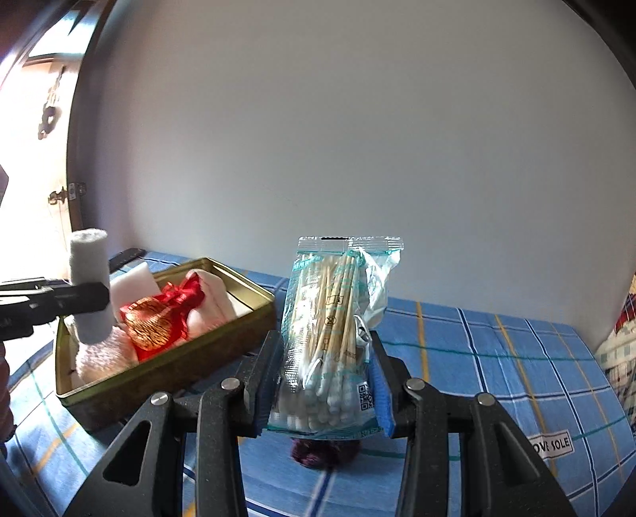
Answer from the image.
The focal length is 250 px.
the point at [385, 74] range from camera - 262 millimeters
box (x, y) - [167, 370]
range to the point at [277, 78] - 308 millimeters
